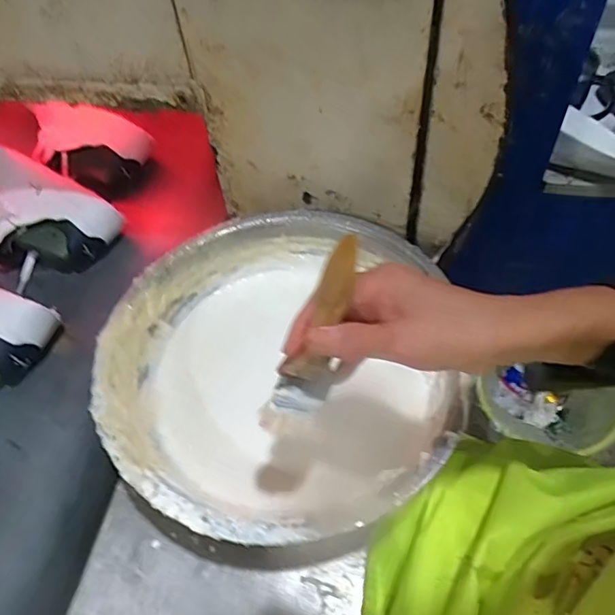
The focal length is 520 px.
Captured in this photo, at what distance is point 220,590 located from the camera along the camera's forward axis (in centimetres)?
43.5

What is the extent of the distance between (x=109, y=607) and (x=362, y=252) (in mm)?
401

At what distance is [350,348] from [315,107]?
0.951 ft

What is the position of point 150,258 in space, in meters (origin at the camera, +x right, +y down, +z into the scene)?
(-0.232, -0.072, 0.761)

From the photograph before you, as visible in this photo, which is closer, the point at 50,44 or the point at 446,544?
the point at 446,544

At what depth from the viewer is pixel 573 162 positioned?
2.378 feet

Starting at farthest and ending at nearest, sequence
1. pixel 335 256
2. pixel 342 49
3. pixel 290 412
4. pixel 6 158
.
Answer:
1. pixel 6 158
2. pixel 342 49
3. pixel 290 412
4. pixel 335 256

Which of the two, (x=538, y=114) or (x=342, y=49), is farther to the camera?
(x=538, y=114)

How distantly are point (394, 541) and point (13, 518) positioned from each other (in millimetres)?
372

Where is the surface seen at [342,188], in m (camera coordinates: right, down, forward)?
(0.039, -0.133, 0.572)

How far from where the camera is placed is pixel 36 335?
590 mm

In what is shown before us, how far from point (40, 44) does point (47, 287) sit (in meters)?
0.322

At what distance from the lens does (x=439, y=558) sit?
44.3 cm

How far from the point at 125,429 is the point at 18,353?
0.763 feet

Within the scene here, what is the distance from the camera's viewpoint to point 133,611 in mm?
429

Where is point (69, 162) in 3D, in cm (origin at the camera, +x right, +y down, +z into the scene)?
(-36.2, -21.9, 78.2)

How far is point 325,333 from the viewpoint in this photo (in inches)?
12.27

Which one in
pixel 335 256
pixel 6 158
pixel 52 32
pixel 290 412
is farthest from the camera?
pixel 6 158

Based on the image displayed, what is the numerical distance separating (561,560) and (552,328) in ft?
0.582

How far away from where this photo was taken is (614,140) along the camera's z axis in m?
0.705

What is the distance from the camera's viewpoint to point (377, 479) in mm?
423

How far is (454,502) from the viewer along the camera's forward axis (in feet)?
1.507
